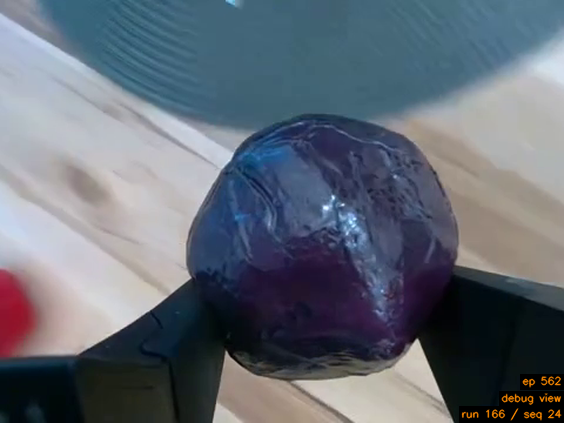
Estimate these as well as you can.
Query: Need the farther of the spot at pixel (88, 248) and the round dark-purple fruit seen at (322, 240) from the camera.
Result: spot at pixel (88, 248)
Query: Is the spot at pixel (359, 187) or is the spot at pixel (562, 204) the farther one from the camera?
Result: spot at pixel (562, 204)
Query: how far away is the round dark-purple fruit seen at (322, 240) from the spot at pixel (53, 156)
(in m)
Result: 0.223
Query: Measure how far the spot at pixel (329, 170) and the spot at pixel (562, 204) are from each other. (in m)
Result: 0.126
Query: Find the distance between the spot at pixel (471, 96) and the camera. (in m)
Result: 0.155
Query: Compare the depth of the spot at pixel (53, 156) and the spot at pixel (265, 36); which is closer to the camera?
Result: spot at pixel (265, 36)
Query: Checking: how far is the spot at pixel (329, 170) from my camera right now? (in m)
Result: 0.075
